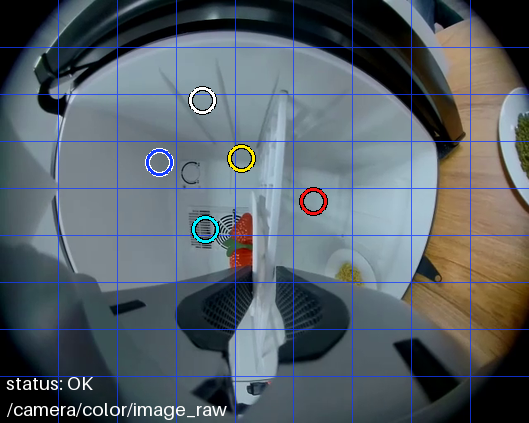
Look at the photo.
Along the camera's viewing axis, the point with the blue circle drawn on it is 0.164m out.
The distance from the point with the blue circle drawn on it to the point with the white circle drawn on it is 0.146m.
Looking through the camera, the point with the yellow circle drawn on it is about 0.227m away.
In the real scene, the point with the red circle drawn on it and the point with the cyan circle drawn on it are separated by 0.244m, point to point.
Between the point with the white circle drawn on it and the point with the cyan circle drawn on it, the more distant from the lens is the point with the cyan circle drawn on it.
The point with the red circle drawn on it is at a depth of 0.275m.
